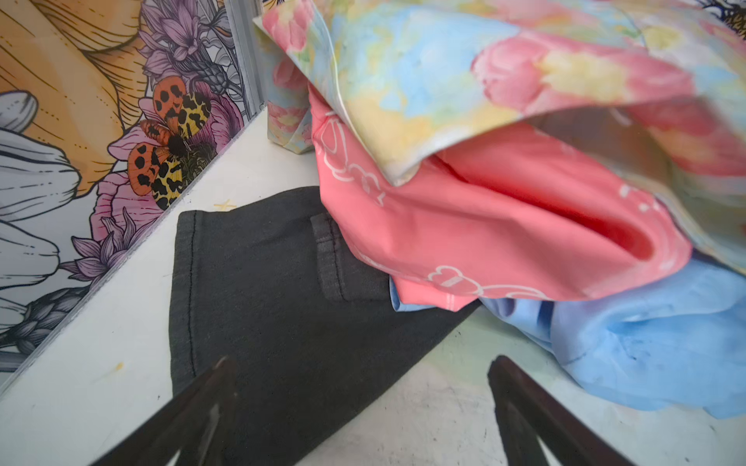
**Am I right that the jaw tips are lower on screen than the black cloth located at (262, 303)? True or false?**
True.

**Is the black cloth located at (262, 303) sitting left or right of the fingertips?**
left

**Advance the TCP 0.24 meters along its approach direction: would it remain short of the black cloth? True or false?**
False.

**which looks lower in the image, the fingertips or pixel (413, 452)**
Pixel (413, 452).

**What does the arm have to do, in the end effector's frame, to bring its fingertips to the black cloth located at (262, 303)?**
0.079 meters left / 0.055 meters down / 0.098 meters forward.

